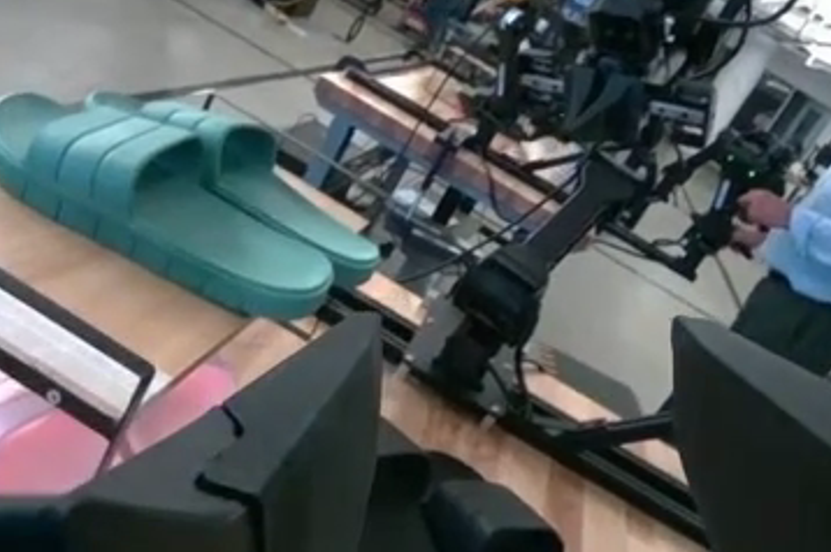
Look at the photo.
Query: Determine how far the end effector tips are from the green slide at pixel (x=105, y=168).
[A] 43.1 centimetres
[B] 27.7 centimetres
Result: [A] 43.1 centimetres
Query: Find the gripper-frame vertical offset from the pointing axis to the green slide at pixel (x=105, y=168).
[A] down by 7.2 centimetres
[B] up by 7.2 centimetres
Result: [A] down by 7.2 centimetres
